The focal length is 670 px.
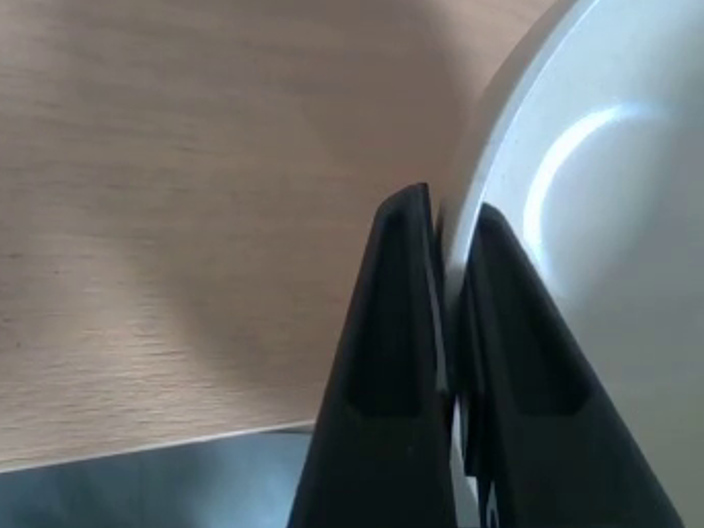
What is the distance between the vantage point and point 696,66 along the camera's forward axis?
6.63 inches

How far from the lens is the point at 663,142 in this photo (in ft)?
0.590

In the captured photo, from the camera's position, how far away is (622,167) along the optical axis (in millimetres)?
180

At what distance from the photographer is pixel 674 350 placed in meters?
0.188

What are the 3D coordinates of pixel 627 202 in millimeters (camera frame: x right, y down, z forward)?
(78, -17, 183)

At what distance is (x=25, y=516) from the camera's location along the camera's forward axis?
2.586 ft

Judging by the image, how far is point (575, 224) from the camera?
0.594ft

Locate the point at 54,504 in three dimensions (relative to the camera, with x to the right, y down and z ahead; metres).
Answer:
(-0.348, 0.282, 0.808)

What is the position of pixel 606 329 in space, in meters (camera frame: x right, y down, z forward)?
(0.073, 0.019, 0.186)

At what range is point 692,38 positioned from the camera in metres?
0.161

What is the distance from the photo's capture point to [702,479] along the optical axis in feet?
0.570

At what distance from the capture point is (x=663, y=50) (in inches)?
6.38
